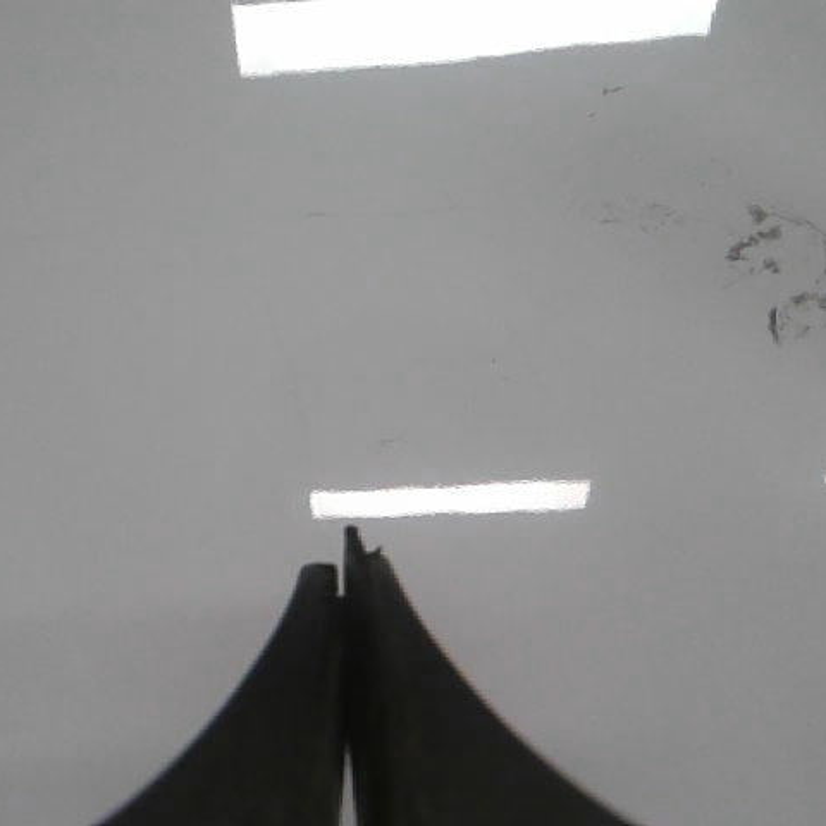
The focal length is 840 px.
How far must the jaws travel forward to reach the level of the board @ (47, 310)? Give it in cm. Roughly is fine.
24 cm

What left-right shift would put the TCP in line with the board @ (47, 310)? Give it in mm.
120 mm to the left

